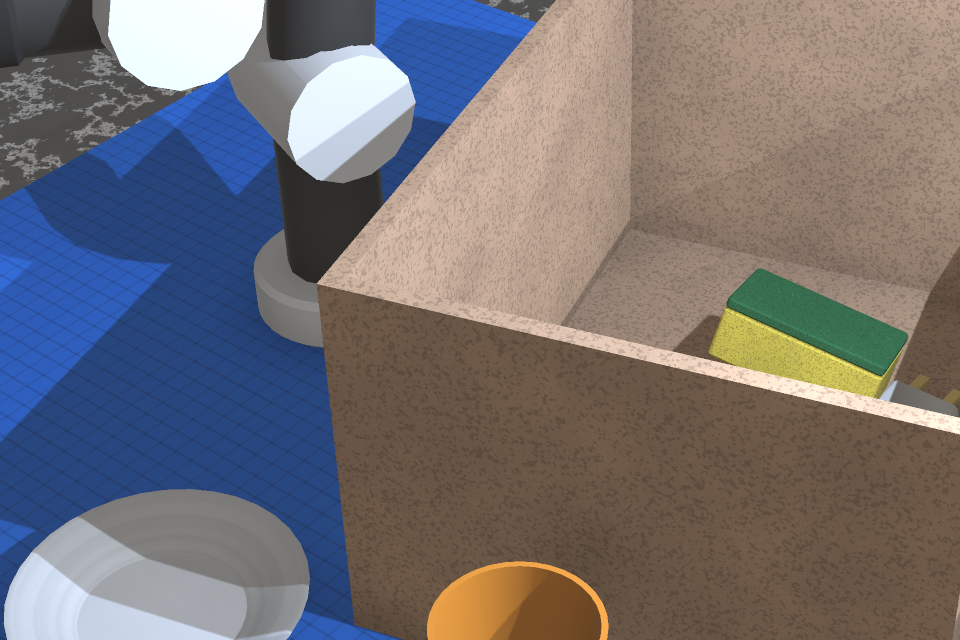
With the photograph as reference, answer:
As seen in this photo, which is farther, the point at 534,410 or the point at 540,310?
the point at 540,310

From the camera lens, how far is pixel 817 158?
117.0cm

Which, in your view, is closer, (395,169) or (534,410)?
(534,410)

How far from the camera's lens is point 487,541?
90.6 cm

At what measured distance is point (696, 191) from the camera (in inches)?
48.11

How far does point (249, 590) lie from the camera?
1001 mm

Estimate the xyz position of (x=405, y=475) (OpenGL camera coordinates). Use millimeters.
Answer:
(-36, -74, -903)

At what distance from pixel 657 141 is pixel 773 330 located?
0.206 m

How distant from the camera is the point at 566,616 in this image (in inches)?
33.76

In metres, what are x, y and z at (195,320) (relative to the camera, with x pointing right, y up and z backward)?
(-0.181, 0.000, -1.204)

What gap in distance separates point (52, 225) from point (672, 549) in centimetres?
60.6

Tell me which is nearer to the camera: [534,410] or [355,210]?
[534,410]

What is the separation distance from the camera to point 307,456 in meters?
1.094

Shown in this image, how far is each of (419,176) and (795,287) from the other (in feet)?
0.922

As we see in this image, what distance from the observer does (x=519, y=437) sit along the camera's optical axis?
856mm

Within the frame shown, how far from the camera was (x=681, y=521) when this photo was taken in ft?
2.773

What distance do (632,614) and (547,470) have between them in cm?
8.8
